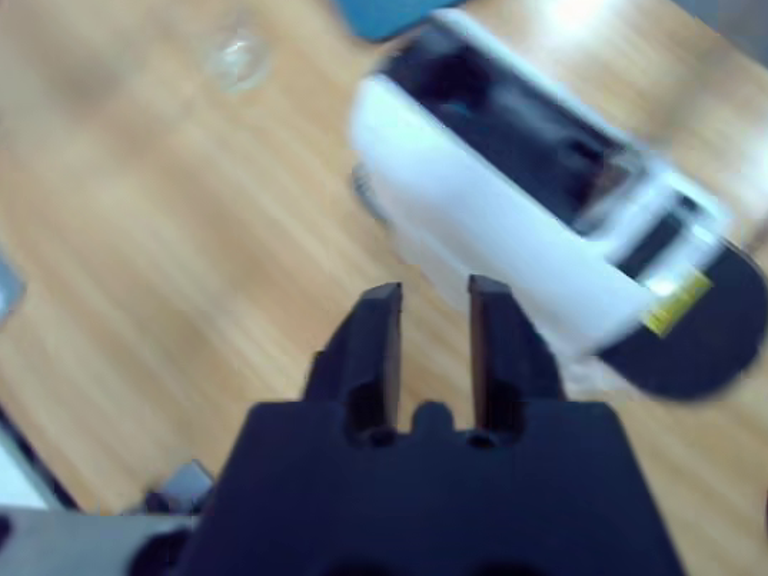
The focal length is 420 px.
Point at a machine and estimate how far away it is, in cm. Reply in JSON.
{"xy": [535, 202], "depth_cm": 20.7}
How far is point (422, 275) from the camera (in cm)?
42.4
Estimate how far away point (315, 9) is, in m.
0.49
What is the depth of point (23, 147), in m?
0.47
